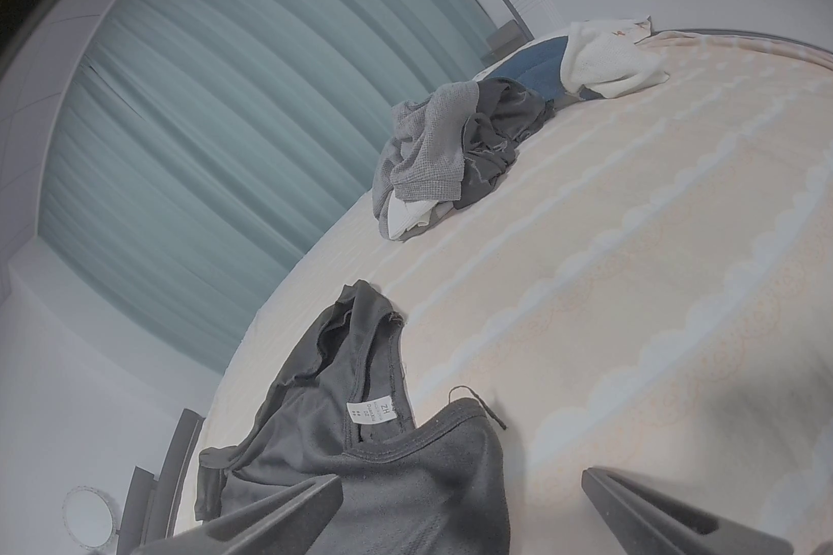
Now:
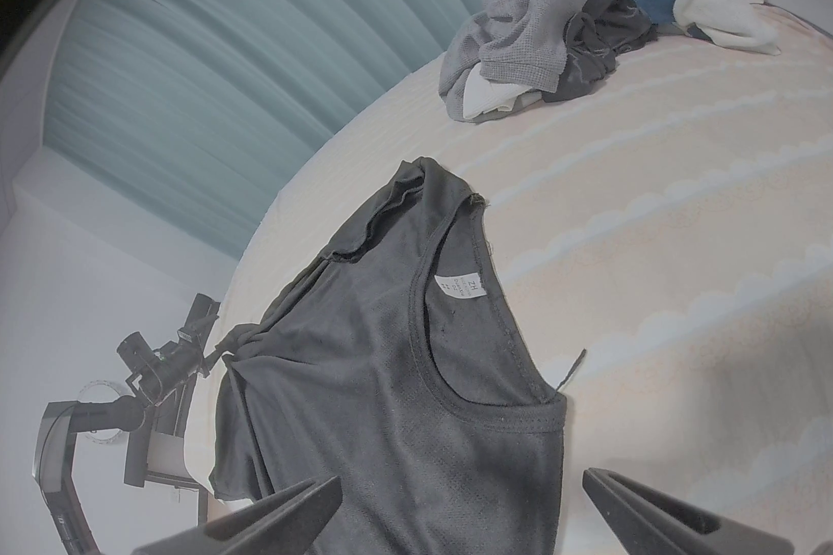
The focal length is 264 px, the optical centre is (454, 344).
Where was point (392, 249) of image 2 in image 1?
[331, 374]
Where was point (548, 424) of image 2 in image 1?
[448, 549]
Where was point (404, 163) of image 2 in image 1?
[346, 287]
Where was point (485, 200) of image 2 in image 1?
[402, 318]
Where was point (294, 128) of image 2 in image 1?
[270, 248]
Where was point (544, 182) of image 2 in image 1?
[449, 292]
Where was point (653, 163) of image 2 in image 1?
[544, 246]
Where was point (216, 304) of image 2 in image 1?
[201, 420]
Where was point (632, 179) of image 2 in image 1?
[525, 269]
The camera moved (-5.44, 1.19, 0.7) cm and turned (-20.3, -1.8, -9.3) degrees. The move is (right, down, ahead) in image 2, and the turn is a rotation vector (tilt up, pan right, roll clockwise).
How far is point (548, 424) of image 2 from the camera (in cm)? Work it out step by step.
Same point in image 1: (448, 549)
Lens distortion: too large to triangulate
Depth ~ 11.7 cm
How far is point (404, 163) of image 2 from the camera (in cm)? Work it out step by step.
Same point in image 1: (346, 287)
Lens distortion: too large to triangulate
Depth ~ 29.2 cm
